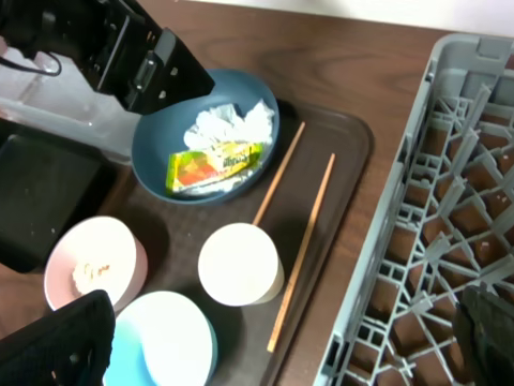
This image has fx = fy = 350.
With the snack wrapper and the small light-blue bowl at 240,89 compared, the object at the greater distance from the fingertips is the small light-blue bowl.
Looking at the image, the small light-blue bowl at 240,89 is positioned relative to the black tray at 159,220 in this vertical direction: up.
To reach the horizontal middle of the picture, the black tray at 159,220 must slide right.
